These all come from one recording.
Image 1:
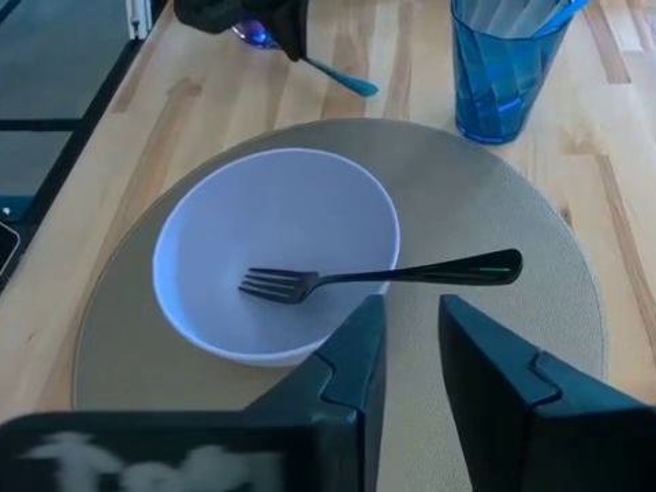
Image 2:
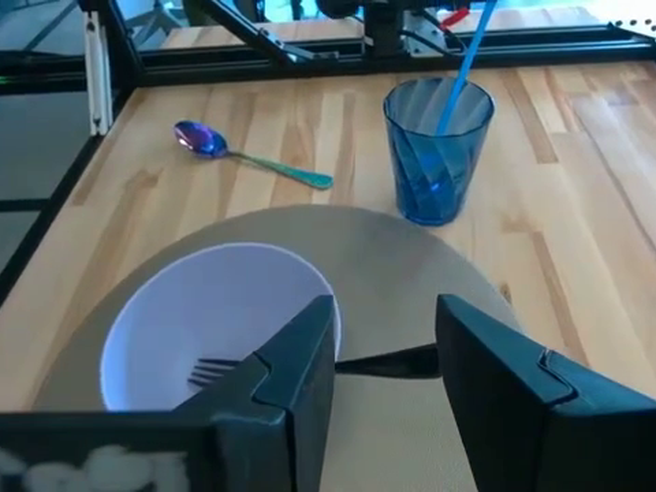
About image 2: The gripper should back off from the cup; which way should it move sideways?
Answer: left
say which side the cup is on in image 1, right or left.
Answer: right
